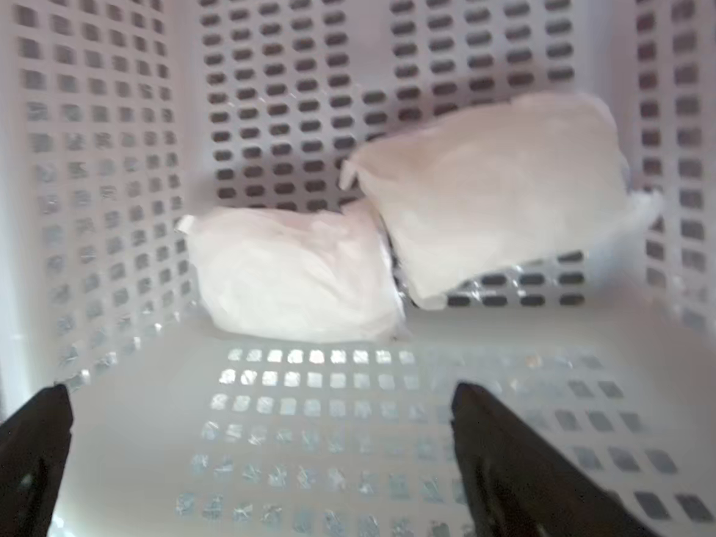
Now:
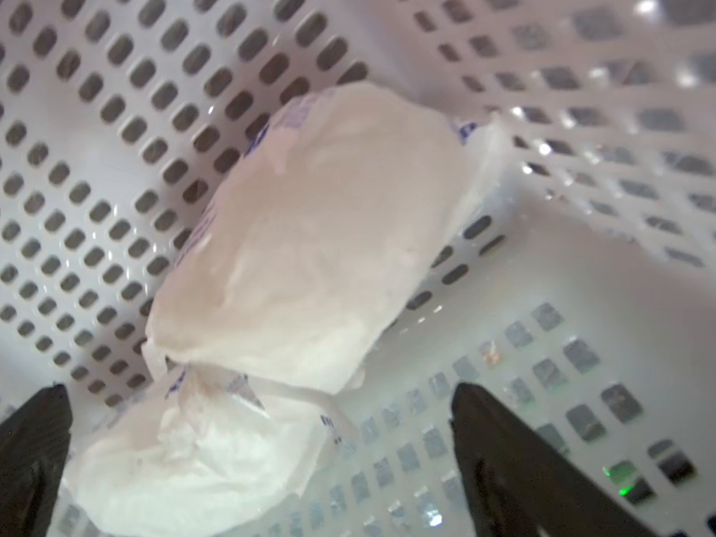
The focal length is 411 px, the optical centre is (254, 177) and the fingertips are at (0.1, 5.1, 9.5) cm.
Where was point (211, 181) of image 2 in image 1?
[426, 114]
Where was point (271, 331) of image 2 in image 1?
[450, 203]
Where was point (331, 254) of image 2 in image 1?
[521, 183]
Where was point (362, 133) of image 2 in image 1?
[592, 128]
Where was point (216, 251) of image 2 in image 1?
[438, 139]
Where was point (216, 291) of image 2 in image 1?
[427, 158]
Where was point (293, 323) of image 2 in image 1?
[468, 207]
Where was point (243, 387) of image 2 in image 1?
[387, 235]
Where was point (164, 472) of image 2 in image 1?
[301, 246]
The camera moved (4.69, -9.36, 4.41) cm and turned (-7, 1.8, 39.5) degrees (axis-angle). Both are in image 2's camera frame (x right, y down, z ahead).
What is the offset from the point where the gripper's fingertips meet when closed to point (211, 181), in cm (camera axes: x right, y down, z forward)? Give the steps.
Match in image 1: (426, 114)
Lens distortion: small
Corrected for the turn = (426, 114) rotated by (7, -1.8, -39.5) degrees = (320, -29)
Parallax in y = -29 - 181 = -210 px
Pixels from centre = -29 - 177 = -206 px
Depth = (focal length * move down - pixels from centre * move ahead) / parallax = (411 * (-9.36) - (-206) * 4.41) / (-210) = (-3846.96 - (-908.46)) / (-210) = -2938.5 / (-210) = 14.0 cm
Right of the camera = (x - centre x) * depth / focal length = (211 - 254) * 14.0 / 411 = -1.5 cm
Down from the camera = (y - centre y) * depth / focal length = (181 - 177) * 14.0 / 411 = 0.1 cm
From the fingertips = (right, down, depth) - fingertips = (-1.5, 0.1, 14.0) - (0.1, 5.1, 9.5) = (-1.6, -5.0, 4.5) cm
If I closed now, would that point be between the fingertips? no
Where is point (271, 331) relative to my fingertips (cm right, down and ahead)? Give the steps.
Match in image 1: (450, 203)
Lens distortion: small
Corrected for the turn = (450, 203) rotated by (7, -1.8, -39.5) degrees = (394, 29)
Parallax in y = 29 - 331 = -302 px
Pixels from centre = 29 - 177 = -148 px
Depth = (focal length * move down - pixels from centre * move ahead) / parallax = (411 * (-9.36) - (-148) * 4.41) / (-302) = (-3846.96 - (-652.68)) / (-302) = -3194.28 / (-302) = 10.6 cm
Right of the camera ~ 0.4 cm
Down from the camera ~ 3.7 cm
From the fingertips = (right, down, depth) - fingertips = (0.4, 3.7, 10.6) - (0.1, 5.1, 9.5) = (0.3, -1.4, 1.1) cm
If I closed now, would that point be between the fingertips? no
